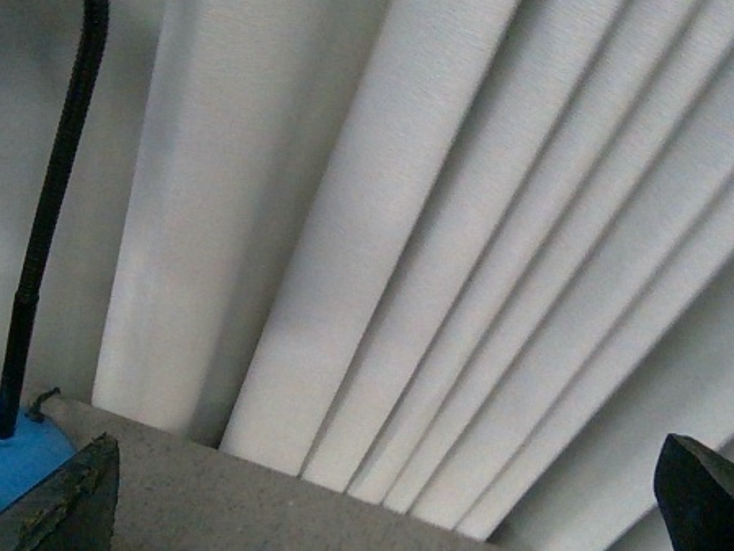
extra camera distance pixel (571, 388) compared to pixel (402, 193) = 0.069 m
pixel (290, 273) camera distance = 0.395 m
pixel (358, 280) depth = 0.362 m
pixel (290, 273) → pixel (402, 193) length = 0.101 m
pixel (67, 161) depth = 0.287 m
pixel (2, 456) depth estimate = 0.369 m
